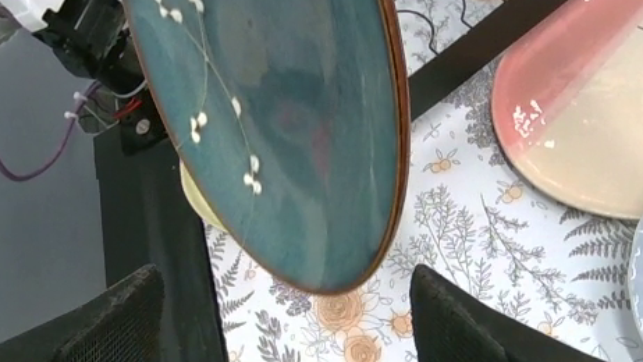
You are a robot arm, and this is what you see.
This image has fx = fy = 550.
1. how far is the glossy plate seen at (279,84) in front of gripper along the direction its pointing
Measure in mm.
~100 mm
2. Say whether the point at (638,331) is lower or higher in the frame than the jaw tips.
lower
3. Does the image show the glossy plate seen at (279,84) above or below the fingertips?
above
